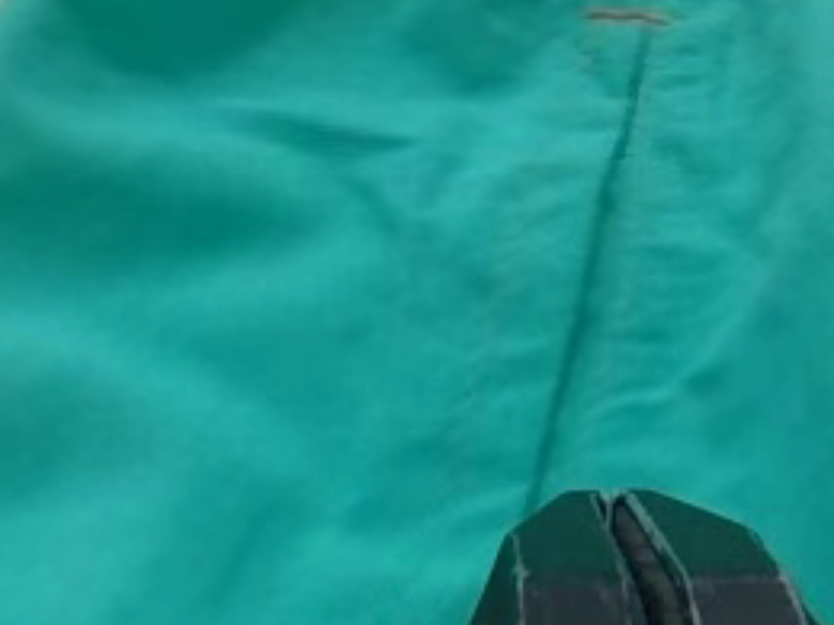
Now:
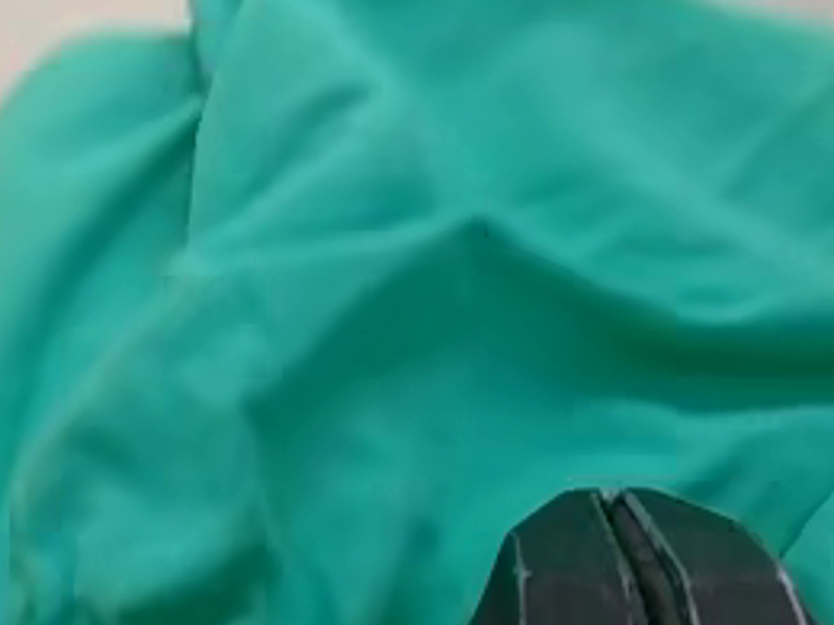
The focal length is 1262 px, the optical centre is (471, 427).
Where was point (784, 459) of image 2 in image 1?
out of view
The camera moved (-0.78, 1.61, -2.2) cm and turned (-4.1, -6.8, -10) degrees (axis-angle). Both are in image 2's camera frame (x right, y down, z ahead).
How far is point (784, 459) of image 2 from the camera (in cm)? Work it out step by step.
Match in image 1: out of view, so can't triangulate
Depth ≈ 11.8 cm
